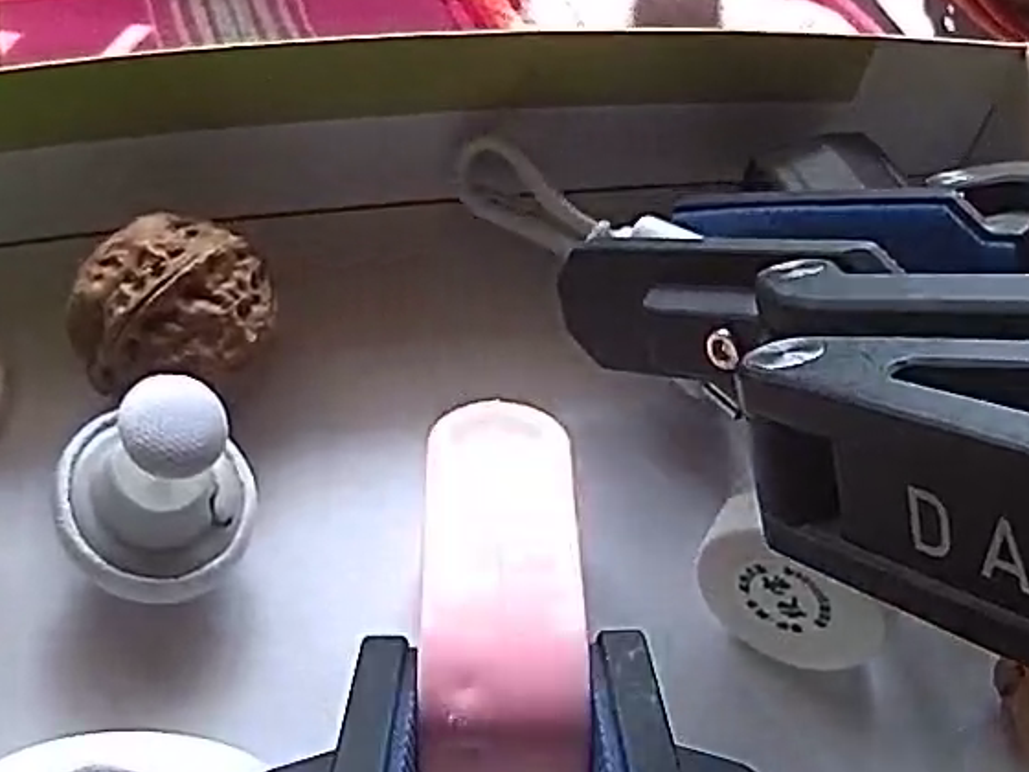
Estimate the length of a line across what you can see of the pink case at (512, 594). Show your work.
True size: about 1.7 cm
Edges: (419, 594), (583, 594)
Size in pixels = 583 - 419 = 164 px
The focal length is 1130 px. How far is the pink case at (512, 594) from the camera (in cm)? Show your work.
Distance = focal length * true size / size in pixels = 1130 * 1.7 / 164 = 11.7 cm
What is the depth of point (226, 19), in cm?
22.2
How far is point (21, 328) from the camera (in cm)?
16.2
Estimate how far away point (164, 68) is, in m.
0.154
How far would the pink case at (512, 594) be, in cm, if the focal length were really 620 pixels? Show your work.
Distance = focal length * true size / size in pixels = 620 * 1.7 / 164 = 6.4 cm
